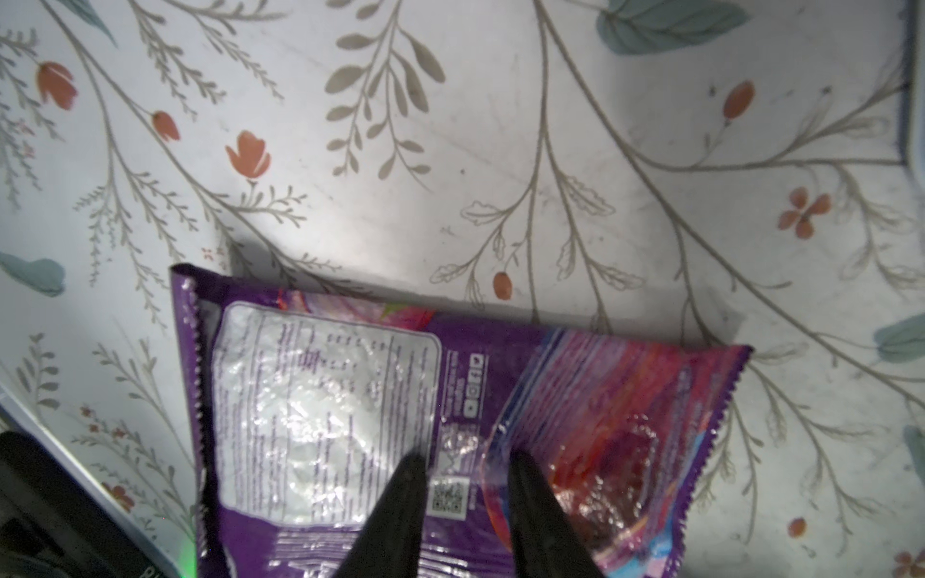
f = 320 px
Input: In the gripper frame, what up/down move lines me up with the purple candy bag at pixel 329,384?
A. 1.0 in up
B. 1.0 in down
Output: A
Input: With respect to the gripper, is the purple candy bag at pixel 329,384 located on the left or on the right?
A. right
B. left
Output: B
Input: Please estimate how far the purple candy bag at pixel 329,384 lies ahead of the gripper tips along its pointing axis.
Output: 0.3 in
